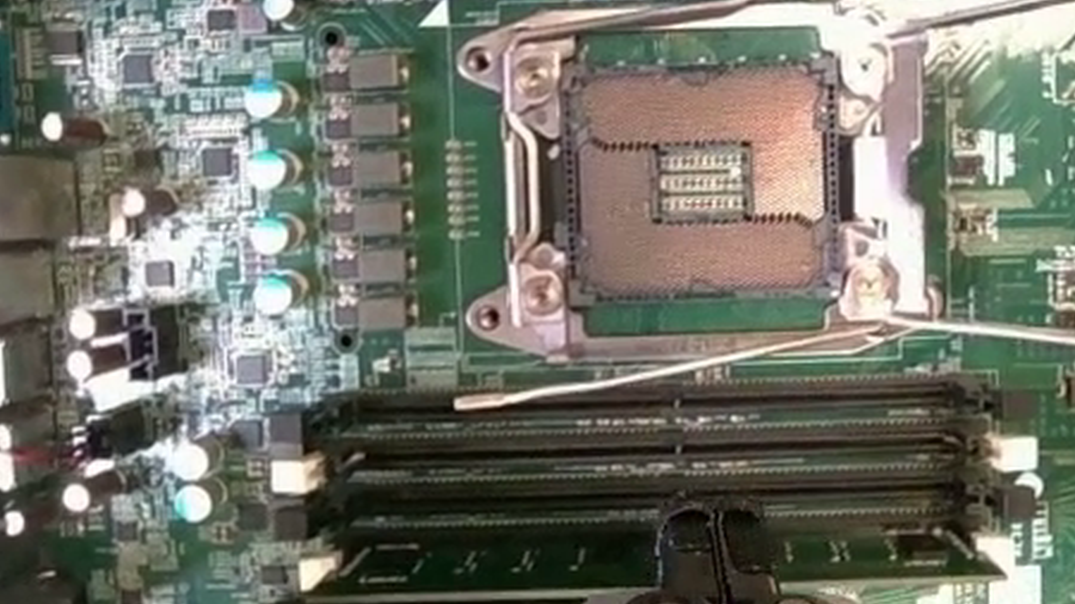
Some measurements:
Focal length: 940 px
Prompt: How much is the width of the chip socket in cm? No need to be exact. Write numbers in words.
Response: Six centimetres

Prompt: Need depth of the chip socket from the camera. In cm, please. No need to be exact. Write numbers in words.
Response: Twenty centimetres

